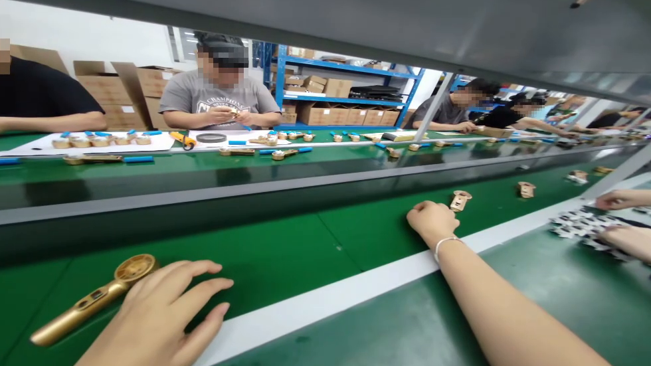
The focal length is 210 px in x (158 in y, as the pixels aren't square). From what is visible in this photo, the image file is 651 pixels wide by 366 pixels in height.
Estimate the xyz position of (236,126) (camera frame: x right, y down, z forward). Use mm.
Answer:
(-461, -387, 1000)

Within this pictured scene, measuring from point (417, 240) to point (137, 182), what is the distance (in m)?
0.756

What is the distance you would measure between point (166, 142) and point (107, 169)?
8.88 inches

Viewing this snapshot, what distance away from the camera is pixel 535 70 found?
1299 mm

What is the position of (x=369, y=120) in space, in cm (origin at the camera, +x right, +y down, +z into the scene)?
(63.5, -121.5, 299.6)

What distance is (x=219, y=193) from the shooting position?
0.471m

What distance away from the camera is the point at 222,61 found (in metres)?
0.843

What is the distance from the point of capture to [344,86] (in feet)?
7.882

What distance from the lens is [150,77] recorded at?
1.493 metres

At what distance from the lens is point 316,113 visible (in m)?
2.443

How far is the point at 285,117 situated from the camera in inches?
97.47

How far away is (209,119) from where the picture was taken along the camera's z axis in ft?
2.634

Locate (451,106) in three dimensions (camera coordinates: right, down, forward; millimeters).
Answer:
(1032, -839, 1733)

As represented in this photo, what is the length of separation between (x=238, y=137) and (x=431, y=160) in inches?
66.10

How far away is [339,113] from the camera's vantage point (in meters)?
2.630
